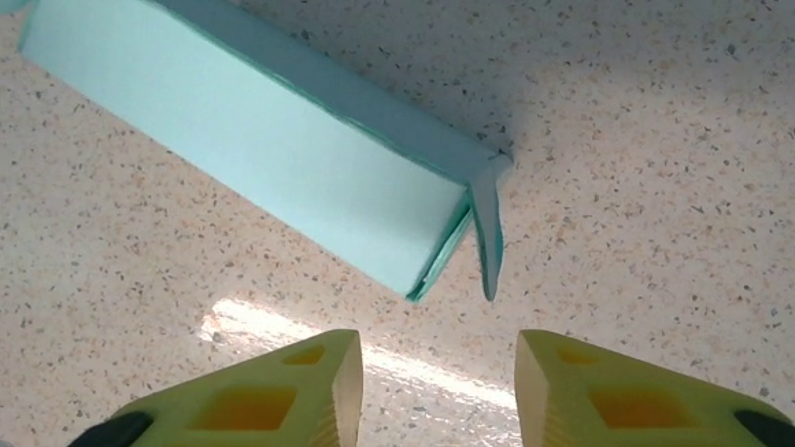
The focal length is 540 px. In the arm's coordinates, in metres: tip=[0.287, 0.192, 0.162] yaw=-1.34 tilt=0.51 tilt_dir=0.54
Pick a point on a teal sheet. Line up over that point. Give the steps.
Teal sheet: at (335, 156)
Where the gripper would land: (493, 239)
Gap right in the image ≈ -0.036 m
Gap up in the image ≈ 0.036 m
Image right, in the arm's axes = (cos(yaw), sin(yaw)) = (cos(-1.34), sin(-1.34)) = (0.229, -0.973)
Image up, in the arm's axes = (-sin(yaw), cos(yaw)) = (0.973, 0.229)
Move = gap right · image right + gap up · image up = -0.036 · (0.229, -0.973) + 0.036 · (0.973, 0.229) = (0.027, 0.043) m
New position = tip + move = (0.287, 0.192) + (0.027, 0.043) = (0.314, 0.235) m
Length of the move = √(0.027² + 0.043²) = 0.051 m
Already lined up (within 0.02 m)? 0.051 ≥ 0.02, so no
